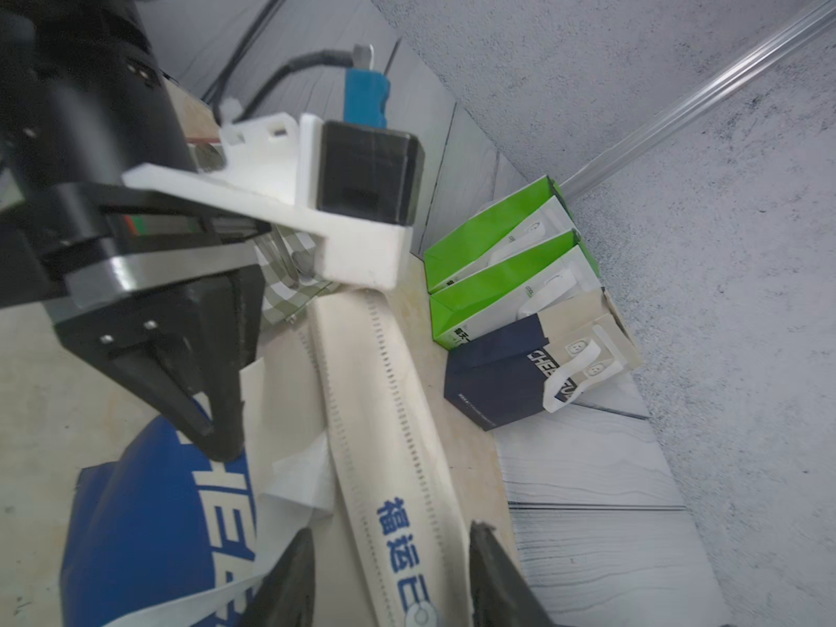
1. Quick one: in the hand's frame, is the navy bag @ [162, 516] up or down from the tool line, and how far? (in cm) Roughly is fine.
Down: 6 centimetres
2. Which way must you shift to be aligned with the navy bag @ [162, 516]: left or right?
Left
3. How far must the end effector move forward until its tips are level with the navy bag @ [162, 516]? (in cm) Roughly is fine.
Approximately 5 centimetres
